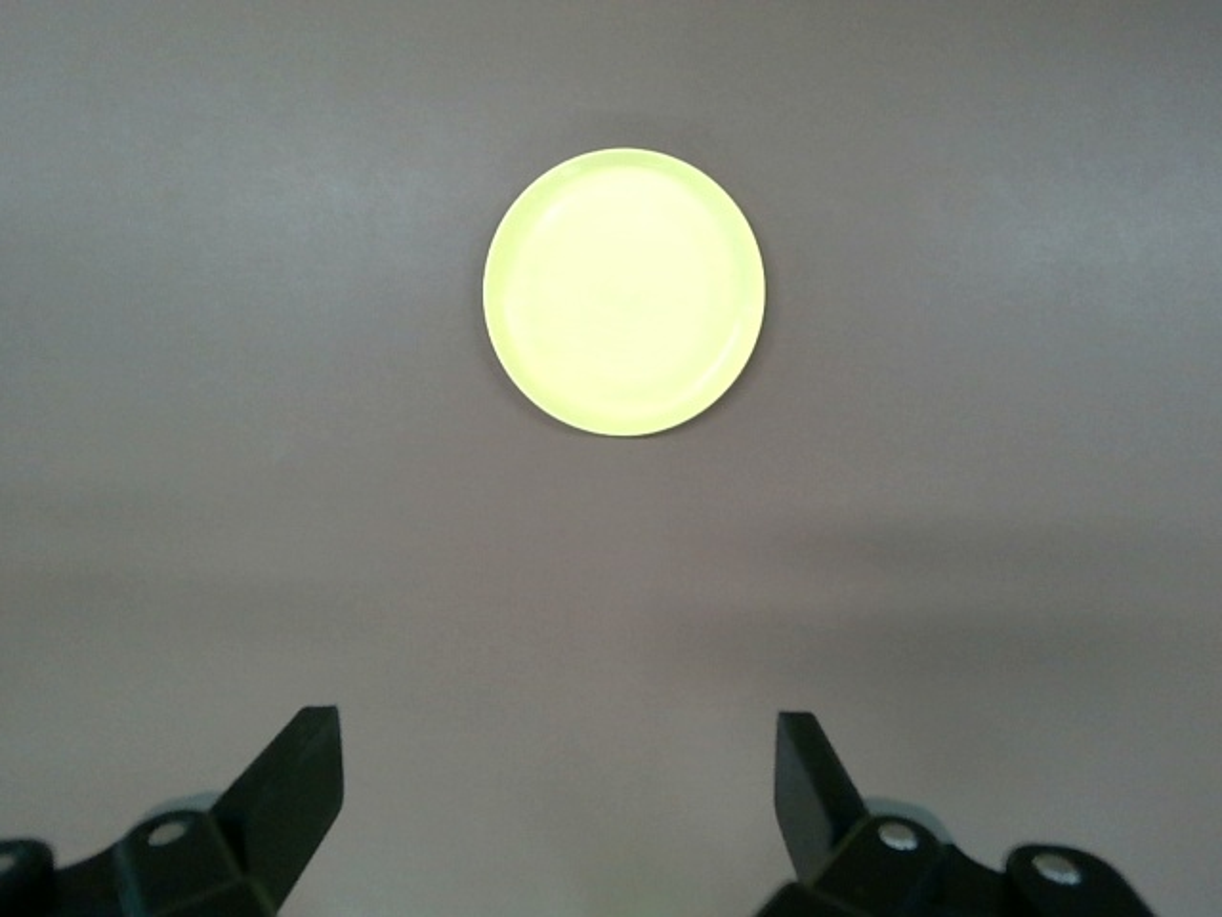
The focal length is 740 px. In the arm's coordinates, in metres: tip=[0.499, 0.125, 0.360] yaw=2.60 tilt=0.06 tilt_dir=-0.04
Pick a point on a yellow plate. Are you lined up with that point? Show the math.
Yellow plate: at (621, 291)
Spot straight below the gripper: (621, 473)
Offset right in the picture ≈ 0.002 m
Offset up in the picture ≈ 0.125 m
Picture right, in the arm's axes = (cos(yaw), sin(yaw)) = (cos(2.60), sin(2.60)) = (-0.857, 0.516)
Picture up, in the arm's axes = (-sin(yaw), cos(yaw)) = (-0.516, -0.857)
Move = offset right × picture right + offset up × picture up = 0.002 × (-0.857, 0.516) + 0.125 × (-0.516, -0.857) = (-0.066, -0.106) m
Goal = tip + move = (0.499, 0.125) + (-0.066, -0.106) = (0.433, 0.019) m
Length of the move = √((-0.066)² + (-0.106)²) = 0.125 m
Lined up (within 0.02 m)? 0.125 ≥ 0.02, so no
